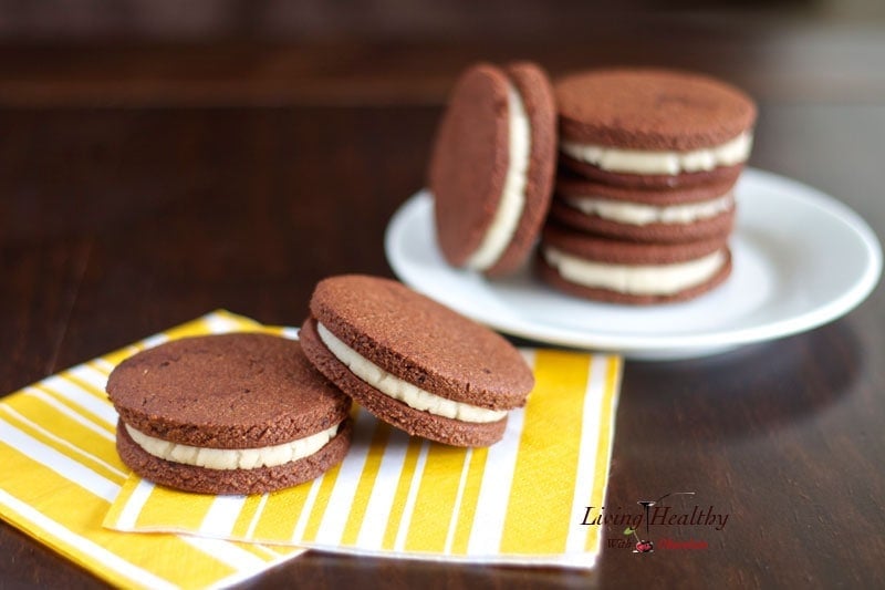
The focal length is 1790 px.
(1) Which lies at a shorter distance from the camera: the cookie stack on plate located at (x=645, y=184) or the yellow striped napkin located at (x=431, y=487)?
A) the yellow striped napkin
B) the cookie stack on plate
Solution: A) the yellow striped napkin
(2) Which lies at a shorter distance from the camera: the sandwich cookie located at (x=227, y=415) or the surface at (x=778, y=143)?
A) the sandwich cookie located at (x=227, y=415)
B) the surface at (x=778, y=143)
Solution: A) the sandwich cookie located at (x=227, y=415)
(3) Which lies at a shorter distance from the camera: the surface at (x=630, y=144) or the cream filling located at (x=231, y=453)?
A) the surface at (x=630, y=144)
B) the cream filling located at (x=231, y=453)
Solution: B) the cream filling located at (x=231, y=453)
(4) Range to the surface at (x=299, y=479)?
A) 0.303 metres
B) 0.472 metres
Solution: B) 0.472 metres
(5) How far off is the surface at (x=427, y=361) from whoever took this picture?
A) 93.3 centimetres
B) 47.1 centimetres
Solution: B) 47.1 centimetres
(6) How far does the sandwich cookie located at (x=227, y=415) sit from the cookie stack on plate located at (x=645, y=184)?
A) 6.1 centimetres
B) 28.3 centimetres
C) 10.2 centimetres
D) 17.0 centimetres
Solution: D) 17.0 centimetres
